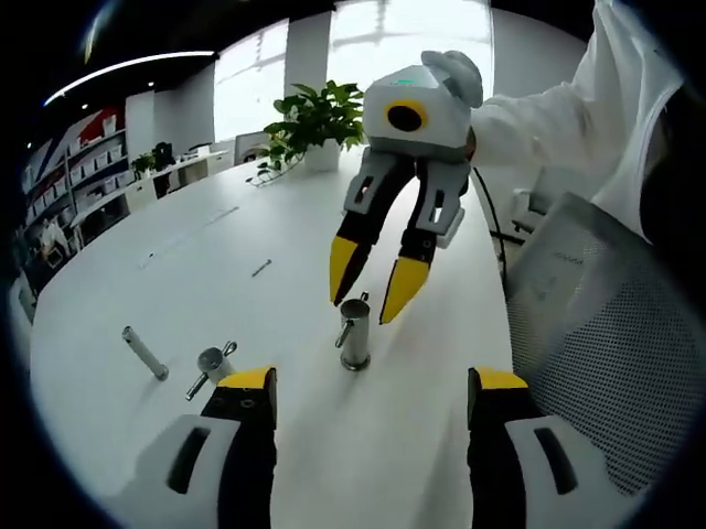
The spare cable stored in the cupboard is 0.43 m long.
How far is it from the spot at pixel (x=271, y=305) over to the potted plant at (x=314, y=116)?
around 72.0 centimeters
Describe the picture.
A fisheye view shows a yellow-tipped gripper above metal parts on a white table, with a leafy plant and bright windows behind.
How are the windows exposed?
Very bright, overexposed
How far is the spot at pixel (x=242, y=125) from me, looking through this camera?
around 271.8 centimeters
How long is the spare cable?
0.43 m
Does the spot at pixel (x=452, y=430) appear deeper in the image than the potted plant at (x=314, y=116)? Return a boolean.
false
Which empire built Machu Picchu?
The Inca Empire built Machu Picchu.
